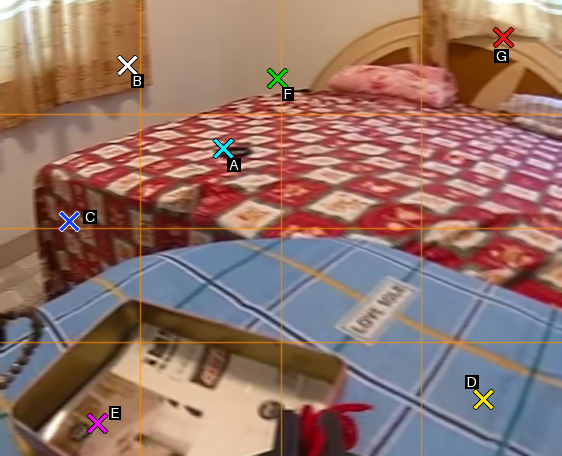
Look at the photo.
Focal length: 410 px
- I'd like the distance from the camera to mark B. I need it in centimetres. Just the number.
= 200.4
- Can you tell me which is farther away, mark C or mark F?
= mark F
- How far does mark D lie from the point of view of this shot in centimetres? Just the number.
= 26.1
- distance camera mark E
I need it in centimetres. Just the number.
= 25.8
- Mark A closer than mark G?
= yep
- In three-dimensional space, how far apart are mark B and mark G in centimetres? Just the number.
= 197.9
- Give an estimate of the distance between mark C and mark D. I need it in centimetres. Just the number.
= 108.3
